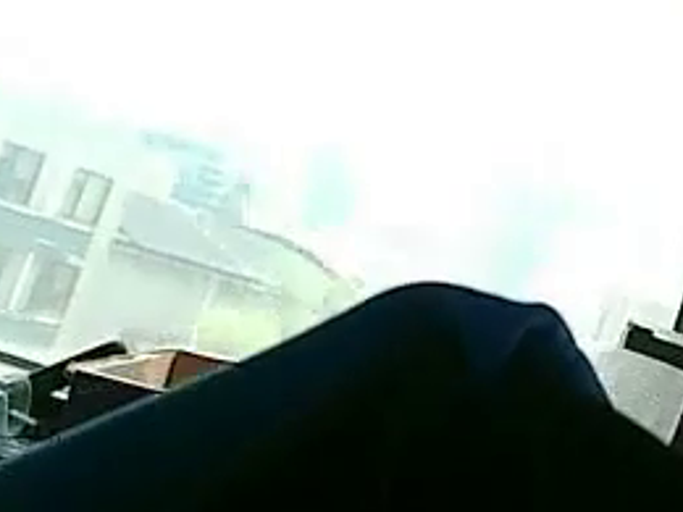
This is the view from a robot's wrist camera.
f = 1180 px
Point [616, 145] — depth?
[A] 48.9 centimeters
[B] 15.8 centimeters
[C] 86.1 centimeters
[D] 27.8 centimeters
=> C
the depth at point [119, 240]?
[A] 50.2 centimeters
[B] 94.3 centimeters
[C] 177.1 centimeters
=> B
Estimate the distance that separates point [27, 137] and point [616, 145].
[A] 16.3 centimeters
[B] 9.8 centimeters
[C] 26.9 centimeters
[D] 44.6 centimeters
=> D
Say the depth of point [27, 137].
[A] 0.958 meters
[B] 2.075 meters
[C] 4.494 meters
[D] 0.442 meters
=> A
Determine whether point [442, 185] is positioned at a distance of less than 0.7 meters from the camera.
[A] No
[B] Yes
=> A
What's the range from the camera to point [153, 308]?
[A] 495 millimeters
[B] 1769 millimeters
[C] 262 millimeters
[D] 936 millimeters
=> D
